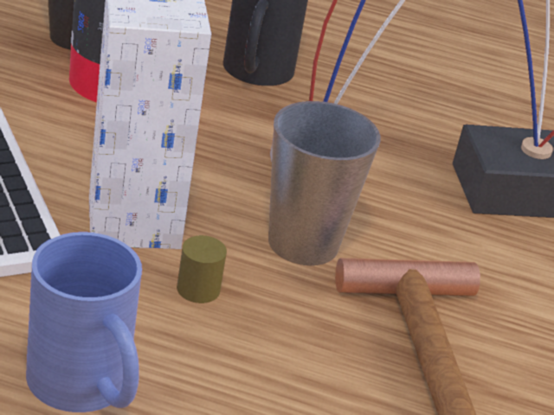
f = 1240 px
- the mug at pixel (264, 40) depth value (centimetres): 118
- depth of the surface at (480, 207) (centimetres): 108
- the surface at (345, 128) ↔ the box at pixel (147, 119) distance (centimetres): 17
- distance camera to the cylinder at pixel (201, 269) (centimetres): 91
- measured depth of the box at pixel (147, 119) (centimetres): 90
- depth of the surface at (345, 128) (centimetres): 98
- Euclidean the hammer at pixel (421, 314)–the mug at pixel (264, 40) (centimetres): 37
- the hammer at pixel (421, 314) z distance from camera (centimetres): 92
